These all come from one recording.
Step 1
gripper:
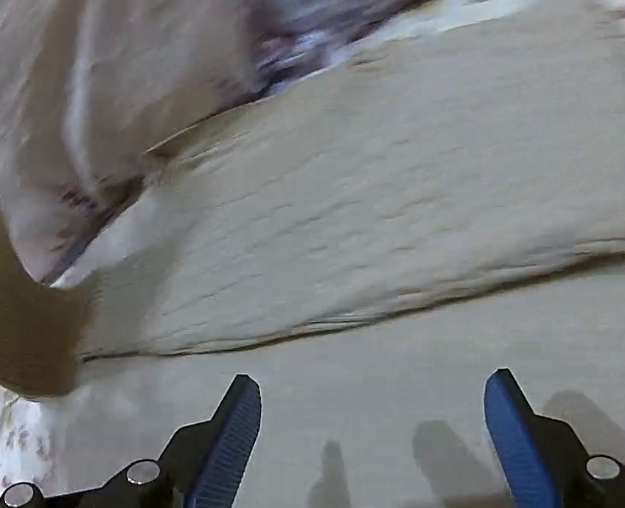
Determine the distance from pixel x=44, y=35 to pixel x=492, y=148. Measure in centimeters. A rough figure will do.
34
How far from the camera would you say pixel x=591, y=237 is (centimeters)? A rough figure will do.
15
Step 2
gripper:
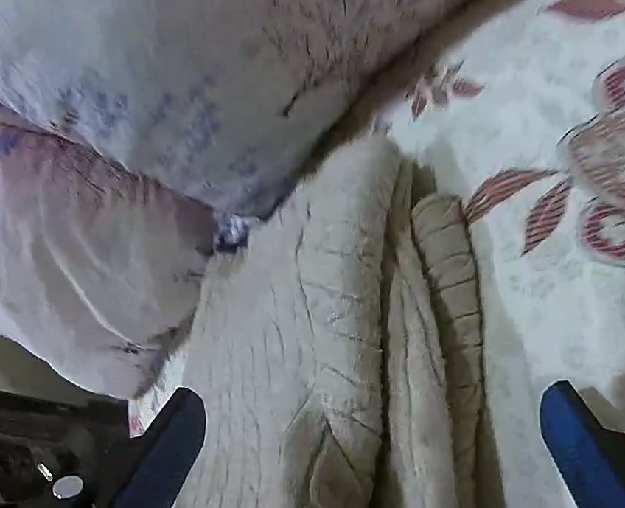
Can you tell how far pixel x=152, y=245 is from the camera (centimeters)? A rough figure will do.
36
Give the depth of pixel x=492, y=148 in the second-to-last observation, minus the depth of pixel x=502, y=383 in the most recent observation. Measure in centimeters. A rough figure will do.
6
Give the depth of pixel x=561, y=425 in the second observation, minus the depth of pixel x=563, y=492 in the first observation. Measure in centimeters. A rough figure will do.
3
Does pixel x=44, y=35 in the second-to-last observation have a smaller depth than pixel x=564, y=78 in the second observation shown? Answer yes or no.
No.
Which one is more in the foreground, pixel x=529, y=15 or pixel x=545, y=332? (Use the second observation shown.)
pixel x=545, y=332
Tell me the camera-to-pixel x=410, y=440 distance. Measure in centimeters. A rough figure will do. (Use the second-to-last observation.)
16
